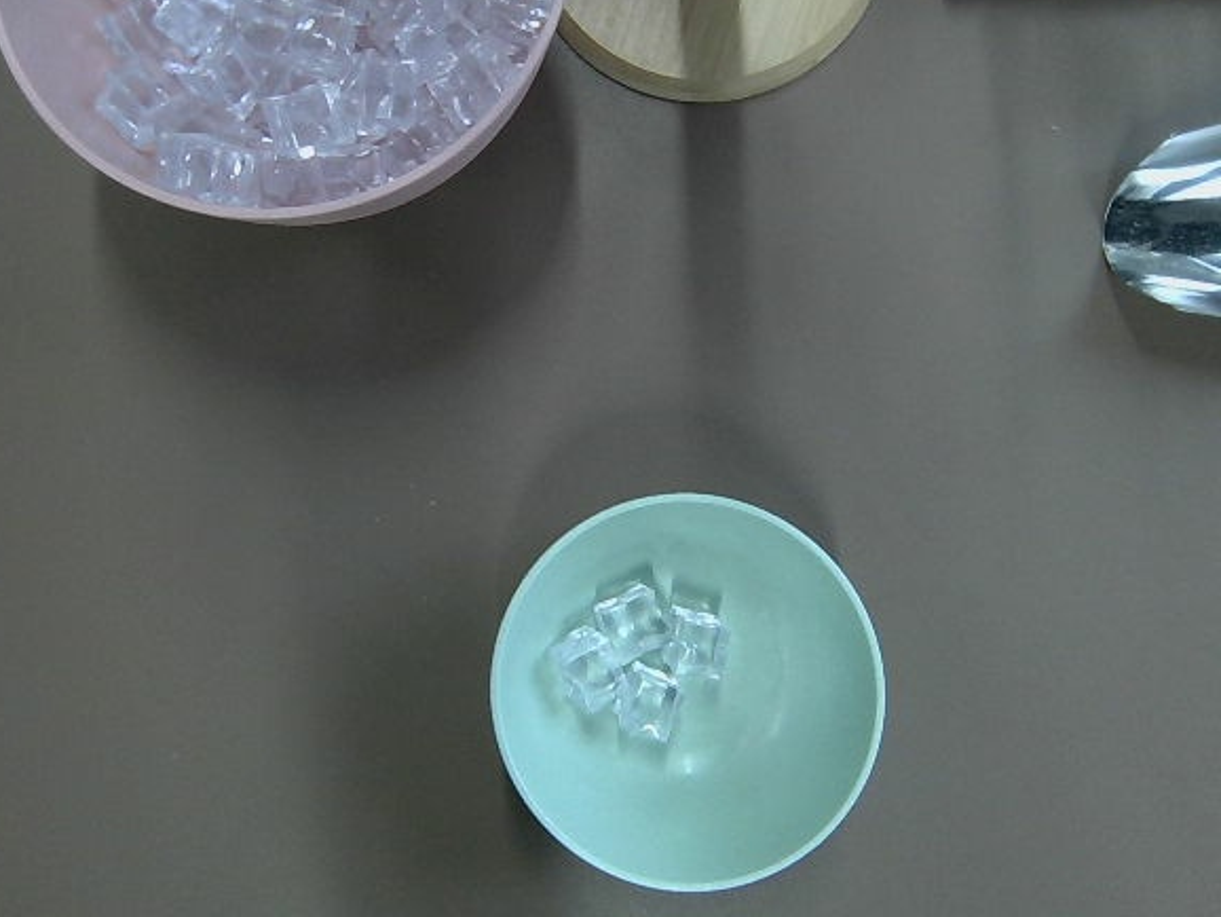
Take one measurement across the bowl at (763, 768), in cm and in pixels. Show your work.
Actual size: about 13.7 cm
Edges: (491, 693), (884, 693)
Size in the image = 884 - 491 = 393 px
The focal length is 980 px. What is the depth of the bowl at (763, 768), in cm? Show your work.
Distance = focal length * actual size / size in the image = 980 * 13.7 / 393 = 34.2 cm
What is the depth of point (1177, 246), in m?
0.383
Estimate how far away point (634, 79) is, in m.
0.405
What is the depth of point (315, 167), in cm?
34.3
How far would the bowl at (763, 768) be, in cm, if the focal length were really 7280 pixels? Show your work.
Distance = focal length * actual size / size in the image = 7280 * 13.7 / 393 = 253.8 cm
